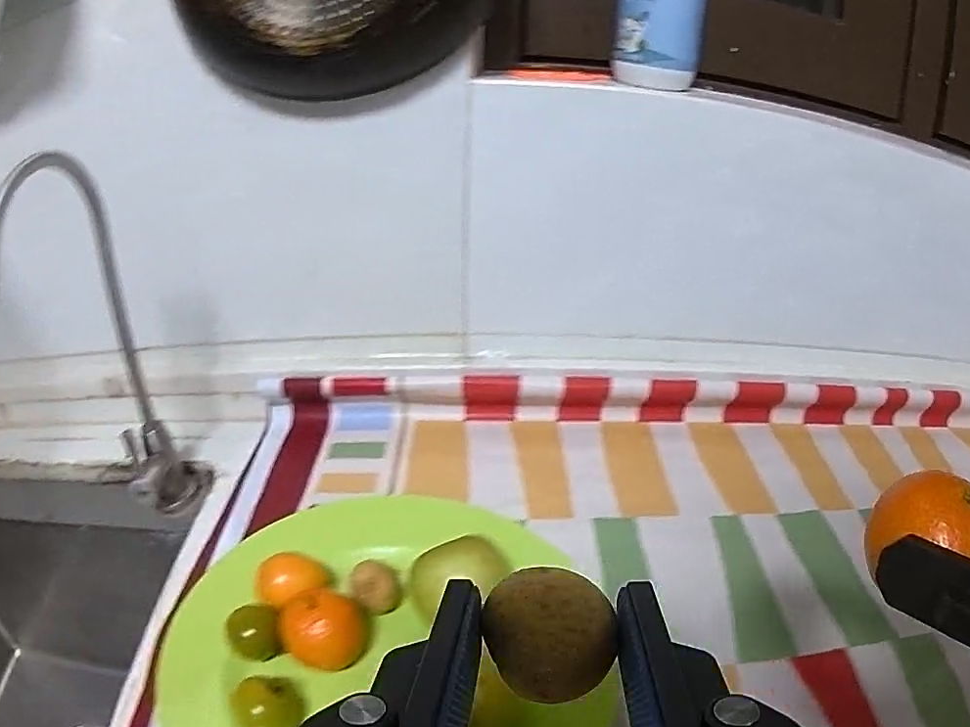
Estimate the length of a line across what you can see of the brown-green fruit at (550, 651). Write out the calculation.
Real span ≈ 2.7 cm
Edges: (550, 567), (550, 703)
Span in pixels = 703 - 567 = 136 px
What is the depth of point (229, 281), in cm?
39.2
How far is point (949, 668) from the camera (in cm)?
27.6
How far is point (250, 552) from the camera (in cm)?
30.2
